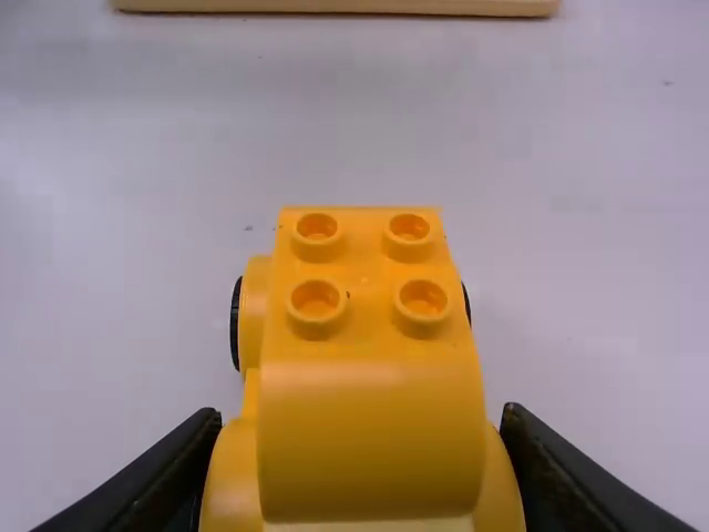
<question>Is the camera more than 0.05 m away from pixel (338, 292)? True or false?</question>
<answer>true</answer>
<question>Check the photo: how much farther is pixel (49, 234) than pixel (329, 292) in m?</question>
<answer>0.093 m</answer>
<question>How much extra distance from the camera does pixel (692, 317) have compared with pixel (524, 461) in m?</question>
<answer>0.067 m</answer>
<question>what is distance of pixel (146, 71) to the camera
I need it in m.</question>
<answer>0.266 m</answer>
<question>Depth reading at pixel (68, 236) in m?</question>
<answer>0.164 m</answer>
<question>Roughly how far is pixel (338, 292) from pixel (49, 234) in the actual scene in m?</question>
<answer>0.149 m</answer>
